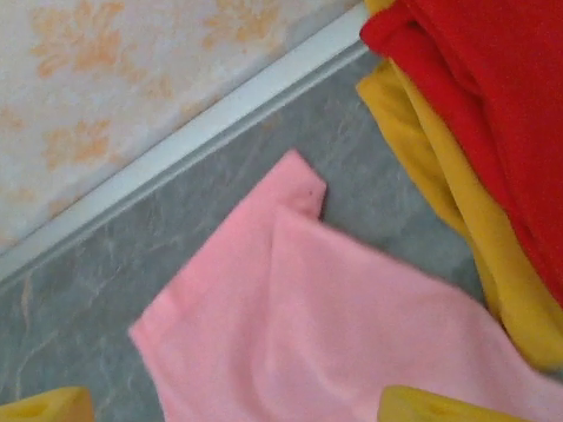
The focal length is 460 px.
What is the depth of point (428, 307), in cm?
23.7
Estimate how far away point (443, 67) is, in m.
0.21
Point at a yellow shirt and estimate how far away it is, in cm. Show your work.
Location: (423, 143)
Opposite edges: (376, 69), (562, 366)
Size in pixels = √((562 - 376)² + (366 - 69)²) = 350 px
True size ≈ 16.9 cm
Distance = focal length · true size / size in pixels = 460 · 16.9 / 350 = 22.2 cm
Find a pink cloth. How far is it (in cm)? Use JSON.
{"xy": [273, 341], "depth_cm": 27.6}
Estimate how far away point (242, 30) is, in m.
0.27
